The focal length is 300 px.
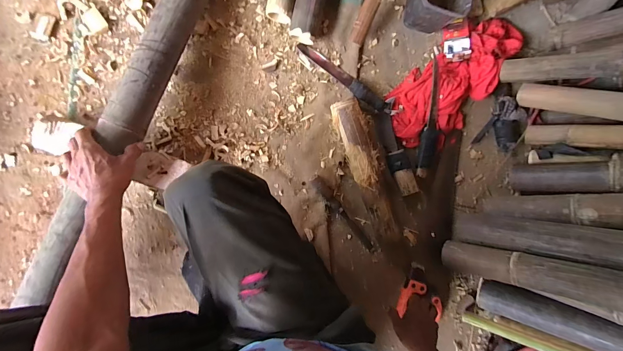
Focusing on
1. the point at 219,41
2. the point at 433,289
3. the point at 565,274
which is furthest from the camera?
the point at 433,289

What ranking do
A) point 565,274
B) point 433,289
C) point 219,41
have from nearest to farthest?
point 565,274, point 219,41, point 433,289

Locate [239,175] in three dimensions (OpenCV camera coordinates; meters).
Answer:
(-0.108, 0.000, 0.453)

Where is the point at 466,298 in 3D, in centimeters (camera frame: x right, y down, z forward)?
(40.3, 32.0, 79.2)

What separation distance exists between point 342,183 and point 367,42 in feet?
1.146

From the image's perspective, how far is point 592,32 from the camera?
28.85 inches

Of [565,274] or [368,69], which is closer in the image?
[565,274]

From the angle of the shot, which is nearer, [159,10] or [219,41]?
[159,10]

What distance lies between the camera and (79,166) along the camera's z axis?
0.505m

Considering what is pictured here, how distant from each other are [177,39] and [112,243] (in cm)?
40.9

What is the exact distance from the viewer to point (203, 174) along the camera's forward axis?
413mm

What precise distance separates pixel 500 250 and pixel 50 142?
37.94 inches

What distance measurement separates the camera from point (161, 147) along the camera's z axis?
2.209 feet

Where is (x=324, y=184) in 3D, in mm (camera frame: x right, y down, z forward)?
(32, 22, 724)

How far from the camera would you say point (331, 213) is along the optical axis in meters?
0.747

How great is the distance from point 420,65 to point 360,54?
158 mm

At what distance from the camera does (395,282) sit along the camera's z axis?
0.759 meters

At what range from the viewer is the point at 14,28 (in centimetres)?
62.5

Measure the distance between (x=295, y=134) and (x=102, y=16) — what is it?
0.478 m

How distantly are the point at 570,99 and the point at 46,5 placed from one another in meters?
1.196

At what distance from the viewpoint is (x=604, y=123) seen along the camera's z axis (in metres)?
0.695

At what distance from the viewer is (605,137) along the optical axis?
695mm
